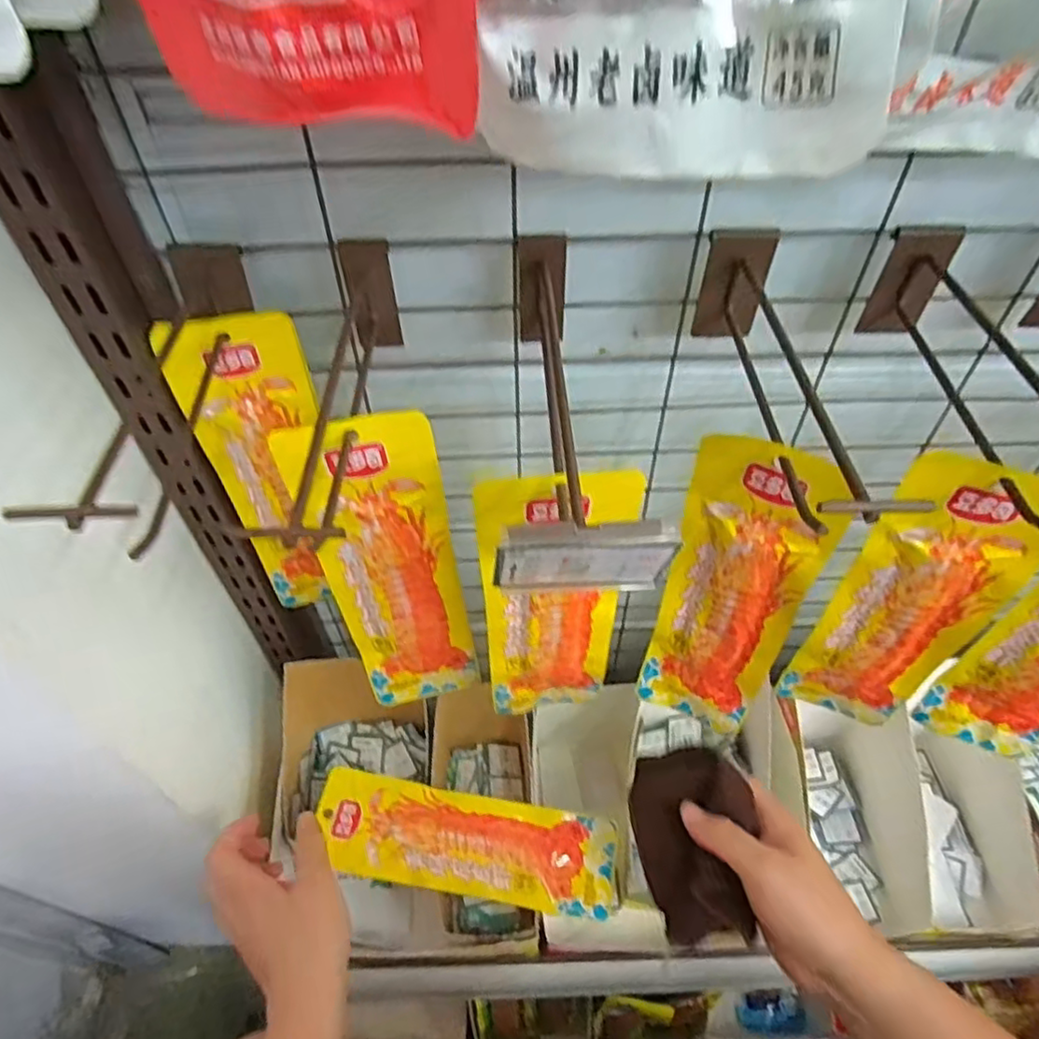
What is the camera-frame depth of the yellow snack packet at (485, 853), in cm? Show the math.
Opposite edges: (315, 814), (618, 873)
Actual size across the line of sight ≈ 23.5 cm
Apparent size = sqrt((618 - 315)^2 + (873 - 814)^2) = 309 px
Focal length ≈ 660 px
Depth = focal length * actual size / apparent size = 660 * 23.5 / 309 = 50.2 cm
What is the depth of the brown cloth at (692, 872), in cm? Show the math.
Opposite edges: (704, 746), (748, 943)
Actual size across the line of sight ≈ 11.9 cm
Apparent size = sqrt((748 - 704)^2 + (943 - 746)^2) = 202 px
Depth = focal length * actual size / apparent size = 660 * 11.9 / 202 = 38.9 cm
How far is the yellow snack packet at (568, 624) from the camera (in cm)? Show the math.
Opposite edges: (531, 475), (531, 710)
Actual size across the line of sight ≈ 13.1 cm
Apparent size = 710 - 475 = 235 px
Depth = focal length * actual size / apparent size = 660 * 13.1 / 235 = 36.8 cm
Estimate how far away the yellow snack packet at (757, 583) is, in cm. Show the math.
Opposite edges: (786, 446), (714, 728)
Actual size across the line of sight ≈ 16.5 cm
Apparent size = sqrt((786 - 714)^2 + (728 - 446)^2) = 291 px
Depth = focal length * actual size / apparent size = 660 * 16.5 / 291 = 37.4 cm
